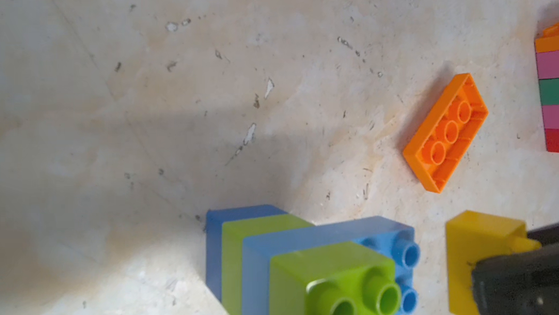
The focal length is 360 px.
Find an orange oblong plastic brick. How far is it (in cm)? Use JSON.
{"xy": [438, 146], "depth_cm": 20.8}
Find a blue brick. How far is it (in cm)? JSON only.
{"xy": [217, 217], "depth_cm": 14.2}
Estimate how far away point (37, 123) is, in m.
0.120
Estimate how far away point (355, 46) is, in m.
0.184
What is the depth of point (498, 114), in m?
0.251
